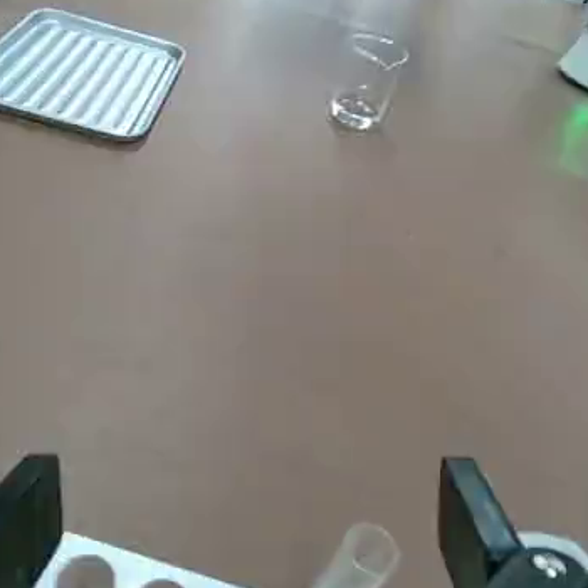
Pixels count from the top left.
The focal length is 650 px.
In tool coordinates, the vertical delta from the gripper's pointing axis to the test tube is seven centimetres down.
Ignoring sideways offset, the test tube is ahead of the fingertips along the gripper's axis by seven centimetres.
